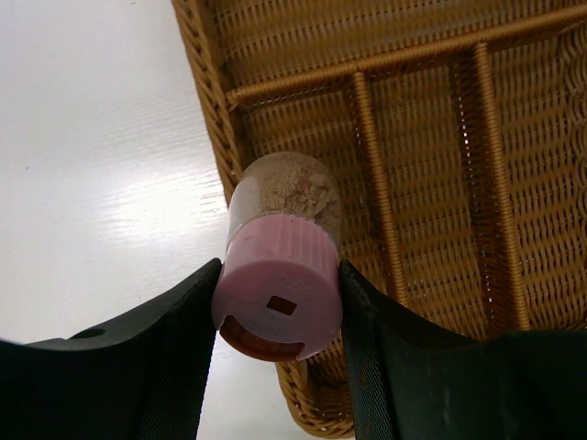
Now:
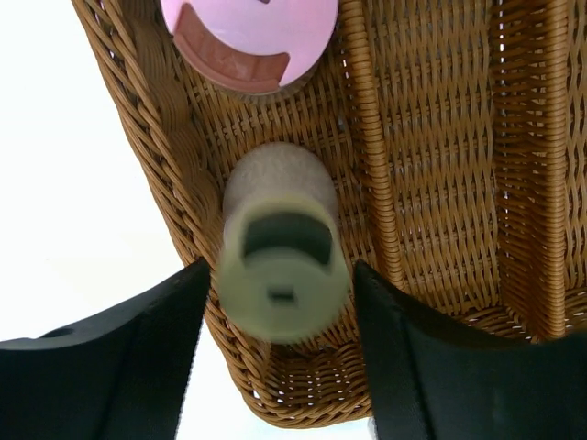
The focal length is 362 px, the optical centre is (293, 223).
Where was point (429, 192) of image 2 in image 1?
[427, 251]
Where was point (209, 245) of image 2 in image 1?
hidden
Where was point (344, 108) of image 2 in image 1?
[364, 192]
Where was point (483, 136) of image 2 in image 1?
[463, 211]
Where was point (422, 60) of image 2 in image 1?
[416, 161]
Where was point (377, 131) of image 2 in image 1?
[387, 207]
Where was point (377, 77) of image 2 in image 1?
[386, 172]
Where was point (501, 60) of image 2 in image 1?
[468, 162]
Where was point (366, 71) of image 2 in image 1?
[379, 171]
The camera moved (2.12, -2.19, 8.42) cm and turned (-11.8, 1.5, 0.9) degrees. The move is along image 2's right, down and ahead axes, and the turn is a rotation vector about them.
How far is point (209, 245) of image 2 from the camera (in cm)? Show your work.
Same point in image 1: hidden, so can't triangulate
Depth ≈ 18.3 cm
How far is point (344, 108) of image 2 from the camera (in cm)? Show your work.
Same point in image 1: (364, 192)
Lens distortion: small
With the camera's turn undone = (364, 192) rotated by (11.8, -1.5, -0.9) degrees = (356, 114)
Shift in x = 356 − 344 = 12 px
Pixels from centre = 356 − 293 = 63 px
Depth = (focal length × move right − pixels from centre × move ahead) / shift = (362 × 2.12 − 63 × 8.42) / 12 = (767.44 − 530.46) / 12 = 236.98 / 12 = 19.7 cm
